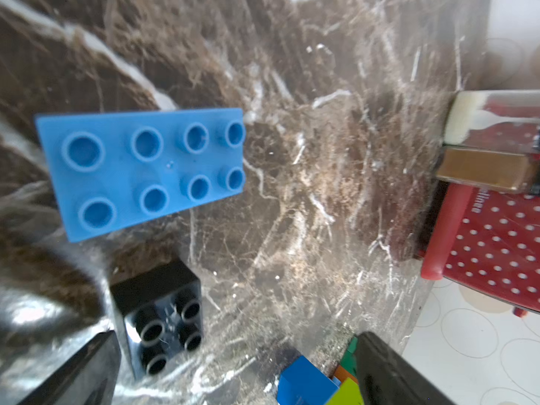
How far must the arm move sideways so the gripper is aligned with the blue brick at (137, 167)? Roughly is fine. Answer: Left: 3 cm.
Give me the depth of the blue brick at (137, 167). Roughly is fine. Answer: 8 cm.
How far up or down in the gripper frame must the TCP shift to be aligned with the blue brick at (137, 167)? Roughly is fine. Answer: Up: 6 cm.
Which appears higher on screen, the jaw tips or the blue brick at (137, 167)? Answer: The blue brick at (137, 167).
